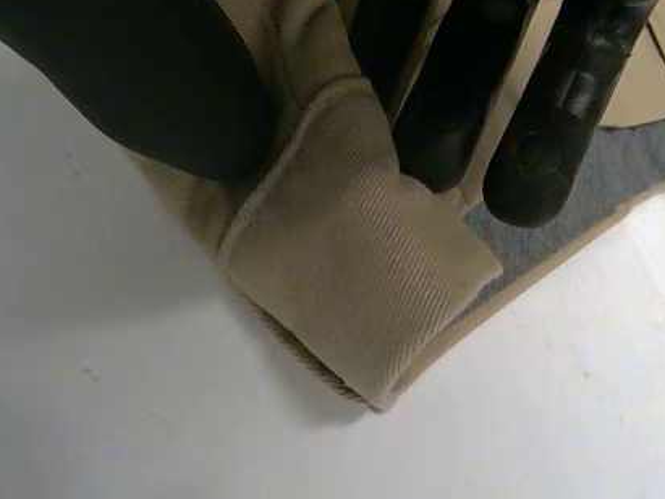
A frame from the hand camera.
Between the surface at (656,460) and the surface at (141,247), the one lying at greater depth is the surface at (656,460).
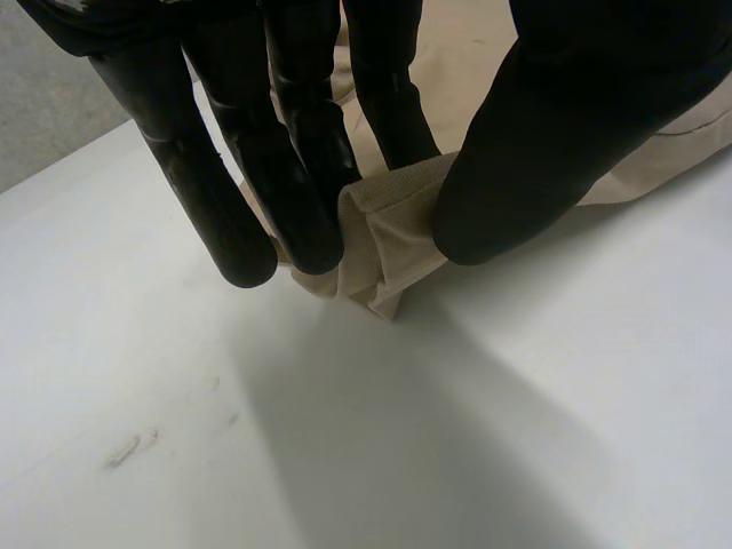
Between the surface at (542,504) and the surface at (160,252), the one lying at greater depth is the surface at (160,252).
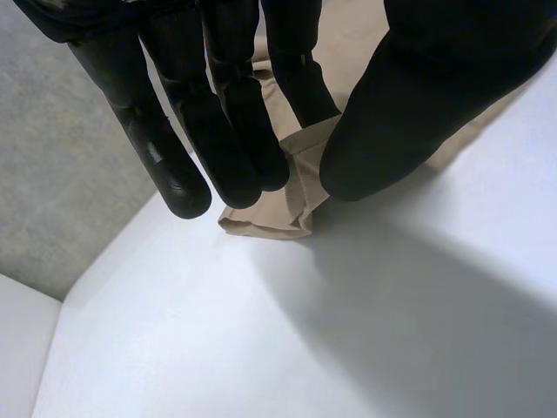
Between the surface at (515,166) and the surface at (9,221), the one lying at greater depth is the surface at (9,221).
